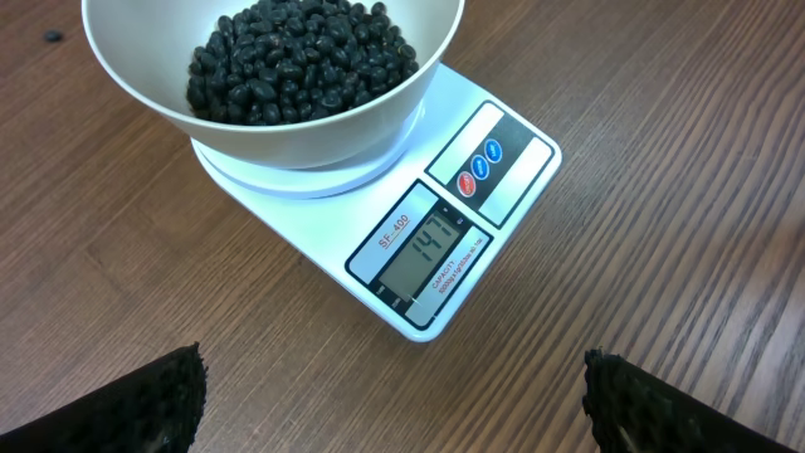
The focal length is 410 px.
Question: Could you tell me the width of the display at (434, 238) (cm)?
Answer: Roughly 2.1 cm.

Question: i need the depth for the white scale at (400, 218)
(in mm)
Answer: I'd say 230 mm.

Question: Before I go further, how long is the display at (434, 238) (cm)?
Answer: That's around 5.0 cm.

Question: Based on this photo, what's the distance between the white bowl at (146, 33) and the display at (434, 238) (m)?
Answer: Looks like 0.183 m.

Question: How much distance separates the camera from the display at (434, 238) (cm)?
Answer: Roughly 22.9 cm.

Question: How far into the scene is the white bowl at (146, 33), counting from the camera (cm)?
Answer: 20.5 cm or so.

